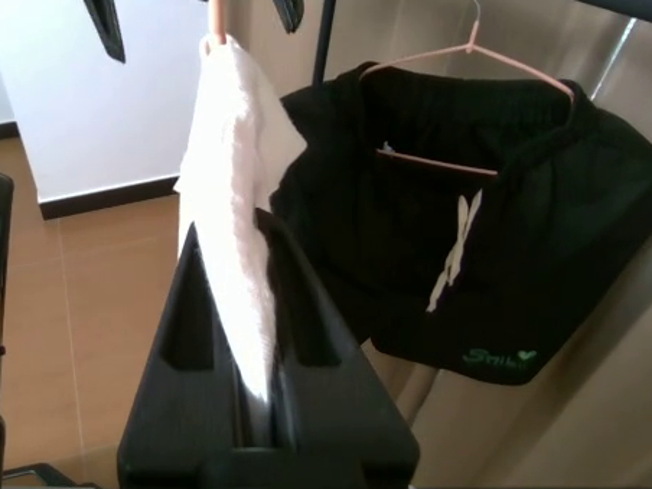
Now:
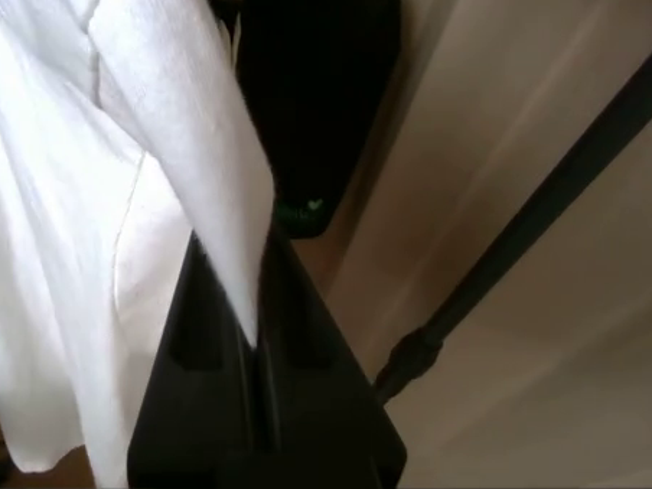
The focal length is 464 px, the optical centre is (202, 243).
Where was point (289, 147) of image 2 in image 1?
[508, 305]
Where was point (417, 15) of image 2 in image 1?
out of view
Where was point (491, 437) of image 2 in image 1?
out of view
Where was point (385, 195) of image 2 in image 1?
[624, 369]
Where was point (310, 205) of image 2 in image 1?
[520, 358]
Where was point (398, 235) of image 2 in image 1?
[639, 416]
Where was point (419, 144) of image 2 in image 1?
out of view
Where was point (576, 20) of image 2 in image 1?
out of view
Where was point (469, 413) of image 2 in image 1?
out of view
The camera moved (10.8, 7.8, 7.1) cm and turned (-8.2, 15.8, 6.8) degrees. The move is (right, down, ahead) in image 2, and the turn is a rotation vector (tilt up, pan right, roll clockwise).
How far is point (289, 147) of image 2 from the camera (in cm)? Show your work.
Match in image 1: (508, 305)
Lens distortion: small
Without the rotation = (508, 305) rotated by (8.2, -15.8, -6.8) degrees = (349, 210)
Disparity in y = 210 - 147 = 63 px
Pixels from centre = 210 - 243 = -33 px
Depth = (focal length * move down - pixels from centre * move ahead) / disparity = (464 * 7.8 - (-33) * 7.1) / 63 = (3619.2 - (-234.3)) / 63 = 3853.5 / 63 = 61.2 cm
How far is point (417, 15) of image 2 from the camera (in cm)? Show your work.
Match in image 1: out of view, so can't triangulate
Estimated depth ~ 49.1 cm
